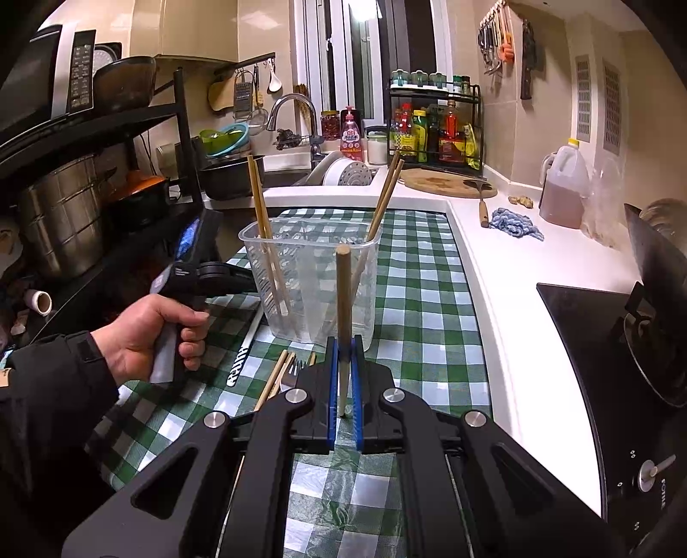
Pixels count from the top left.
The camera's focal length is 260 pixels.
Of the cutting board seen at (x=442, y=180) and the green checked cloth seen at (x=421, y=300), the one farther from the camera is the cutting board.
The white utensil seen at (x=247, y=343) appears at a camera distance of 34 centimetres.
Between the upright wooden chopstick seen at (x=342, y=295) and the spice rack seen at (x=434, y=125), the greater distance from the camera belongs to the spice rack.
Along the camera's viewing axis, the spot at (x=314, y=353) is 32 centimetres out.
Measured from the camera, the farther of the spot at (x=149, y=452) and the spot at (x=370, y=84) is the spot at (x=370, y=84).
